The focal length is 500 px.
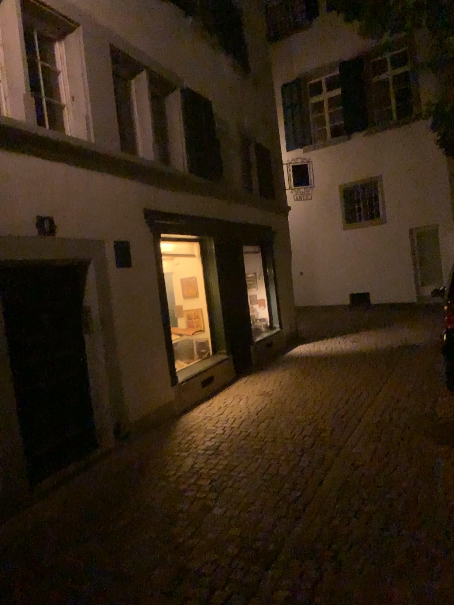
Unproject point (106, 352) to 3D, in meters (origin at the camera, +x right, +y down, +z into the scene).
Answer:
(-1.19, 0.56, 4.99)

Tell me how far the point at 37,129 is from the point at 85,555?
330 cm

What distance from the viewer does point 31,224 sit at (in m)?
4.12

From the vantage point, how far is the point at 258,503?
140 inches

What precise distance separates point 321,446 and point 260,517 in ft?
4.28

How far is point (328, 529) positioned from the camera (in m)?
3.11

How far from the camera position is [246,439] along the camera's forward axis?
483 cm

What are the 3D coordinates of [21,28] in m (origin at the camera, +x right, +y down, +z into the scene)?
(-1.80, -2.35, 4.41)

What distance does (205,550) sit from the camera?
3.01 metres

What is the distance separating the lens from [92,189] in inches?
193

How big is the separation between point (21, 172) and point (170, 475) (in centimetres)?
276

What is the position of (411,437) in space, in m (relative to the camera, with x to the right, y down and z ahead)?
(1.64, 1.25, 4.45)

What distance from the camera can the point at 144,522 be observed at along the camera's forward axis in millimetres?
3418

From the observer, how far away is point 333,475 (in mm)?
3885

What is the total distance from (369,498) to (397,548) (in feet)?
2.10

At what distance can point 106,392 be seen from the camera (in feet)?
16.4
